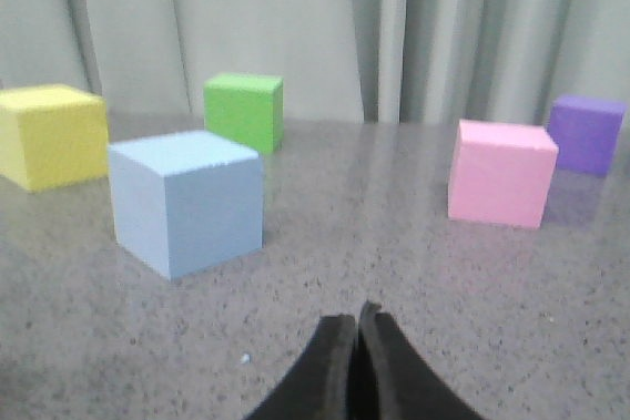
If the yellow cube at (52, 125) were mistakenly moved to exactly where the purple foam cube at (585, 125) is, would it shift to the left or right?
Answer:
right
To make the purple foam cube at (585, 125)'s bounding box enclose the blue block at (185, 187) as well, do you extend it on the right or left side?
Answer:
left
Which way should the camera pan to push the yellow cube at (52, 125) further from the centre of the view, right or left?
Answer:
right
